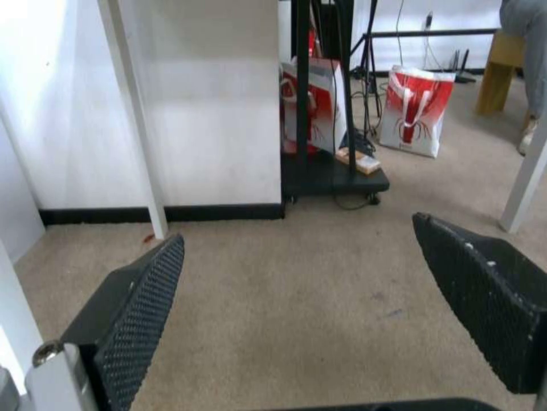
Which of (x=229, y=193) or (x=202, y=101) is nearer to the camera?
(x=202, y=101)

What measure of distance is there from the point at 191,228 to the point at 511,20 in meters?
1.915

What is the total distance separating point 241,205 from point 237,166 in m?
0.115

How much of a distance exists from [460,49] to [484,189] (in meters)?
2.073

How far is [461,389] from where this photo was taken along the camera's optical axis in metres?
0.569

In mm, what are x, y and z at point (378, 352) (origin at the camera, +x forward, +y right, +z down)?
(638, 234, 245)

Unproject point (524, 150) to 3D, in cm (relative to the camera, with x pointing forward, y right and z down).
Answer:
(140.5, 125.8, -23.2)

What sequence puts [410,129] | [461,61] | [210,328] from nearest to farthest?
[210,328], [410,129], [461,61]

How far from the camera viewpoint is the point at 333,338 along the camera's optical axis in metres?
0.667

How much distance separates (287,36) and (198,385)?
110.2 cm

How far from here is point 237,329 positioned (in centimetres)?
68.7

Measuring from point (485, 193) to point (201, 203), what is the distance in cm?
115.1

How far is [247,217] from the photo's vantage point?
3.351 ft

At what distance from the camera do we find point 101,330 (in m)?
0.066

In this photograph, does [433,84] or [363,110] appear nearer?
[433,84]

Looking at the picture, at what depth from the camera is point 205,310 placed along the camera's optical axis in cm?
73.0

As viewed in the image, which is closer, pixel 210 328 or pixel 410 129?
pixel 210 328

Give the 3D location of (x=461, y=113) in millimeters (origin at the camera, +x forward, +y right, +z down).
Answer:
(1923, 1289, -512)

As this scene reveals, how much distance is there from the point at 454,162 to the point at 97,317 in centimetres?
160.7

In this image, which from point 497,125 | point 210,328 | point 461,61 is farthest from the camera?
point 461,61

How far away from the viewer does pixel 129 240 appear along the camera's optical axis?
952 millimetres

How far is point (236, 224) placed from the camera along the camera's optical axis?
1.005 metres

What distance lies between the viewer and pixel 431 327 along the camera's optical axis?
0.685m
